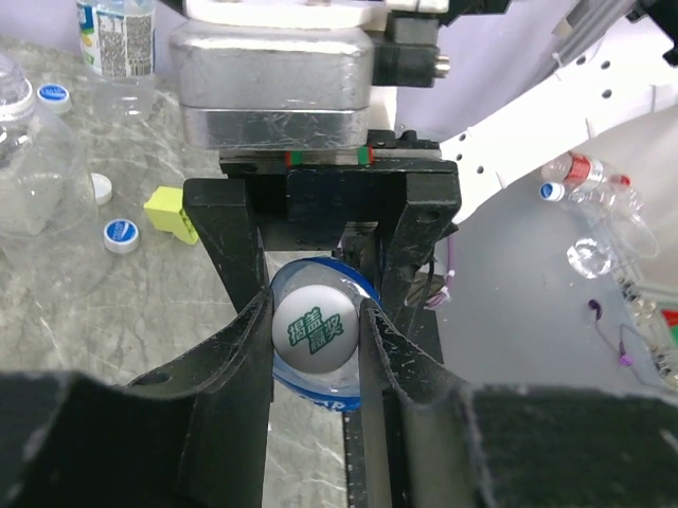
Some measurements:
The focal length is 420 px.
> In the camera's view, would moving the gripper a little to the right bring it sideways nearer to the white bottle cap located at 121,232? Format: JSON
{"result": "no"}
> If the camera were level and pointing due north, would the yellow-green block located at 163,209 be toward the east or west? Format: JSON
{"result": "west"}
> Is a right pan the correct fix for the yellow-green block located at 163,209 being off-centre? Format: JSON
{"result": "no"}
